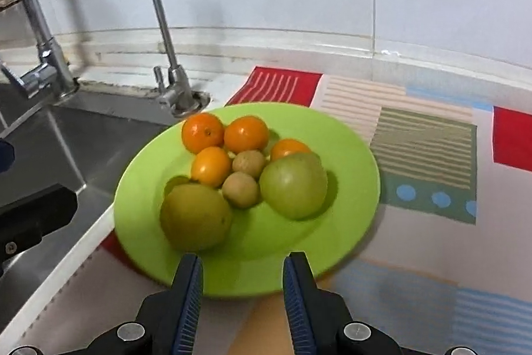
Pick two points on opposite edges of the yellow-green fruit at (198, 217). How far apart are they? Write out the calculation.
Physical size ≈ 5.0 cm
Opposite edges: (159, 217), (232, 217)
Apparent size = 232 - 159 = 73 px
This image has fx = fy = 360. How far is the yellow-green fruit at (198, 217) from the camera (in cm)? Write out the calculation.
Distance from the camera = focal length · physical size / apparent size = 360 · 5.0 / 73 = 24.7 cm
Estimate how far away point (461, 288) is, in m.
0.21
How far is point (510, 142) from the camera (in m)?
0.29
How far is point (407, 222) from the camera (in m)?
0.26
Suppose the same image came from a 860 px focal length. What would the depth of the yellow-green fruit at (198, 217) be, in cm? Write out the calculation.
Distance from the camera = focal length · physical size / apparent size = 860 · 5.0 / 73 = 58.9 cm
